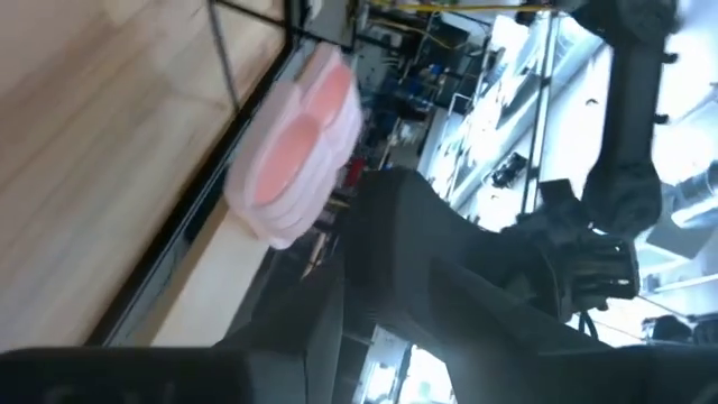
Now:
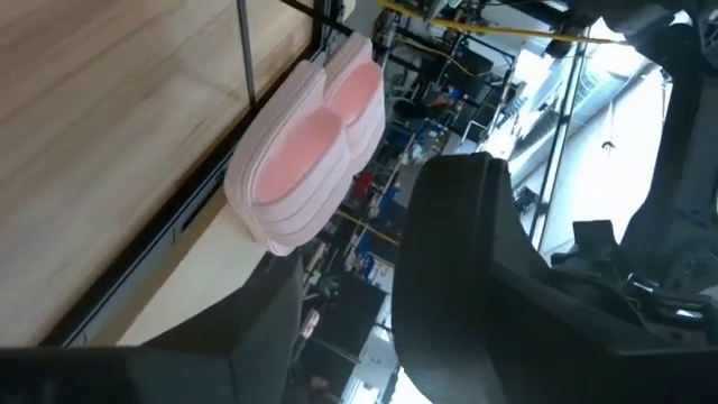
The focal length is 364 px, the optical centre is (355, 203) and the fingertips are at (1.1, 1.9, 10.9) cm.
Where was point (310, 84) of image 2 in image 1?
[289, 99]
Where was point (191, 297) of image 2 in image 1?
[209, 296]
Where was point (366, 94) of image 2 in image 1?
[339, 97]
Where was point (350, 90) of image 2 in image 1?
[324, 96]
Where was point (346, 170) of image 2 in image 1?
[330, 165]
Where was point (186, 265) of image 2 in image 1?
[201, 269]
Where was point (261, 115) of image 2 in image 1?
[251, 129]
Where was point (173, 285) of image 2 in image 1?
[193, 287]
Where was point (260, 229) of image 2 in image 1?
[262, 227]
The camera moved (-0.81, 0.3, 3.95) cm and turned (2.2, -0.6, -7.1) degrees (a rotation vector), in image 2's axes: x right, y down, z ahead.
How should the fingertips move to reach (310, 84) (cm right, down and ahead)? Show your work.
Match in image 1: (289, 99)
Lens distortion: small
Without the rotation = (289, 99) rotated by (-2.2, 0.6, 7.1) degrees = (306, 107)
Disparity in y = 107 − 84 = 23 px
Pixels from centre = 107 − 203 = -96 px
Depth = (focal length × move down − pixels from centre × move ahead) / disparity = (364 × 0.3 − (-96) × 3.95) / 23 = (109.2 − (-379.2)) / 23 = 488.4 / 23 = 21.2 cm
Right of the camera = (x − centre x) × depth / focal length = (310 − 355) × 21.2 / 364 = -2.6 cm
Down from the camera = (y − centre y) × depth / focal length = (84 − 203) × 21.2 / 364 = -6.9 cm
Offset = (right, down, depth) − fingertips = (-2.6, -6.9, 21.2) − (1.1, 1.9, 10.9) = (-3.7, -8.8, 10.3) cm
Between the fingers? no
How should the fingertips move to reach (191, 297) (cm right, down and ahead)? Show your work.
Match in image 1: (209, 296)
Lens distortion: small, but the parallax is too slight for a reliable depth
Depth by eye ≈ 28.7 cm
Right of the camera ≈ -13.1 cm
Down from the camera ≈ 7.5 cm
Offset = (right, down, depth) − fingertips = (-13.1, 7.5, 28.7) − (1.1, 1.9, 10.9) = (-14.2, 5.6, 17.8) cm
Between the fingers? no
